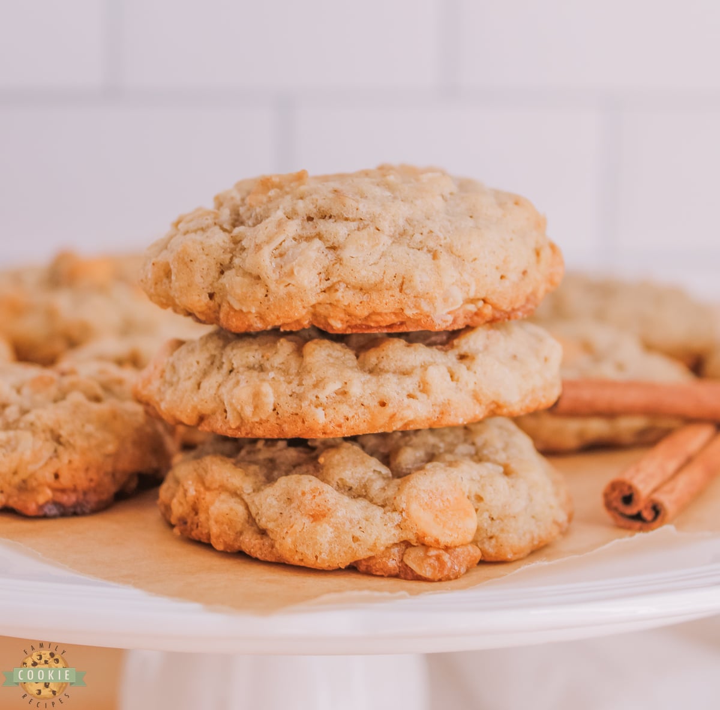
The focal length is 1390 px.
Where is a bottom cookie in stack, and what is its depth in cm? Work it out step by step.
Location: (372, 499)
Opposite edges: (159, 502), (568, 499)
Size in the image = sqrt((568 - 159)**2 + (502 - 499)**2) = 409 px
Physical size ~ 7.3 cm
Distance = focal length * physical size / size in the image = 1390 * 7.3 / 409 = 24.8 cm
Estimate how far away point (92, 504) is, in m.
0.271
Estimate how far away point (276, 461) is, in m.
0.258
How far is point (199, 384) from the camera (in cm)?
25.3
